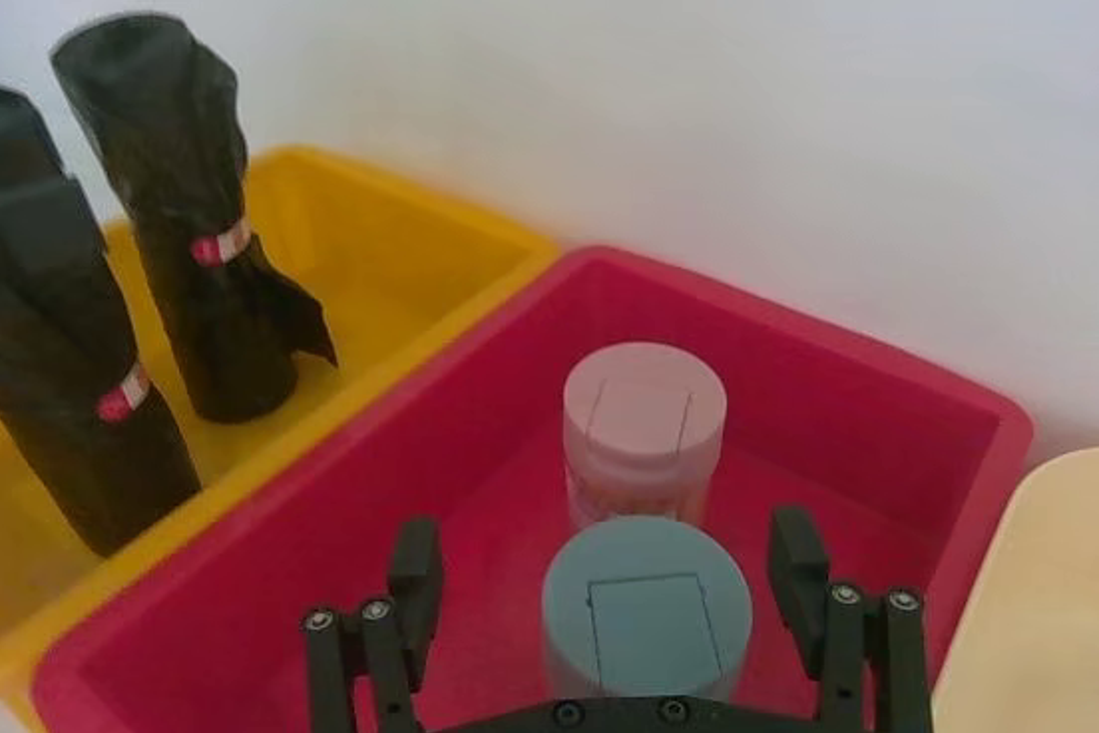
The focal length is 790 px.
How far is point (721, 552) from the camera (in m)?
0.19
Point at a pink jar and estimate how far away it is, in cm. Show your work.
Pixel: (644, 427)
Opposite edges: (562, 435), (723, 430)
Size in pixels = √((723 − 562)² + (435 − 430)²) = 161 px
Physical size ≈ 4.7 cm
Distance = focal length × physical size / size in pixels = 790 × 4.7 / 161 = 23.1 cm
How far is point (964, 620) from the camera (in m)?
0.18
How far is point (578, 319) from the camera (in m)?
0.32
